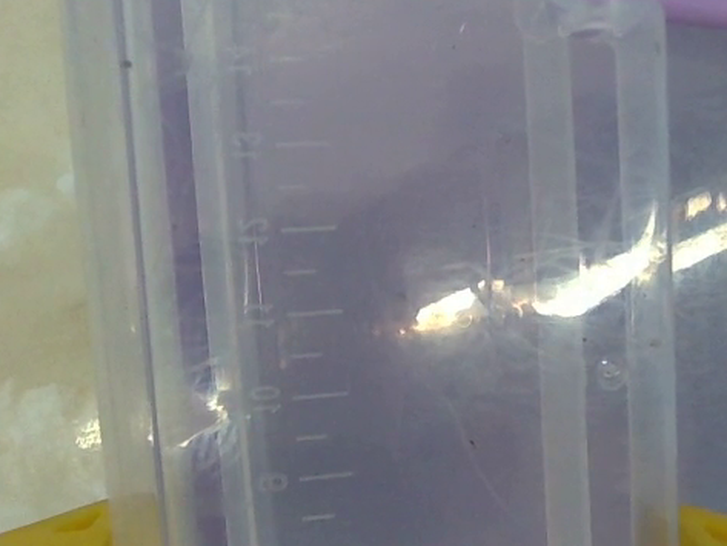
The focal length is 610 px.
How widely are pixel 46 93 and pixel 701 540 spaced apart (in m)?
0.208

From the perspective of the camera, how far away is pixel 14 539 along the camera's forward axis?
77 millimetres

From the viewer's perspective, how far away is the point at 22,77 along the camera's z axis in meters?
0.196

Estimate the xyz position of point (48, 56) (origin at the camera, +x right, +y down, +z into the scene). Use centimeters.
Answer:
(-9.7, -6.6, 19.6)

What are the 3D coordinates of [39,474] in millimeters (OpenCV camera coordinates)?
(-104, 65, 195)

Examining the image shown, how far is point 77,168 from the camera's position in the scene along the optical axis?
0.188 metres

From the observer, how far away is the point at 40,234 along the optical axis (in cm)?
19.6

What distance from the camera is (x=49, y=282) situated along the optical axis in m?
0.196

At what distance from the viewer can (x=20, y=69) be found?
19.6cm

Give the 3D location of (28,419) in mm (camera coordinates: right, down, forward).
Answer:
(-107, 47, 195)

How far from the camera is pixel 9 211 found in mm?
195

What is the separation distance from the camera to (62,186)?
196 millimetres

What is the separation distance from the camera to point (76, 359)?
0.196 m
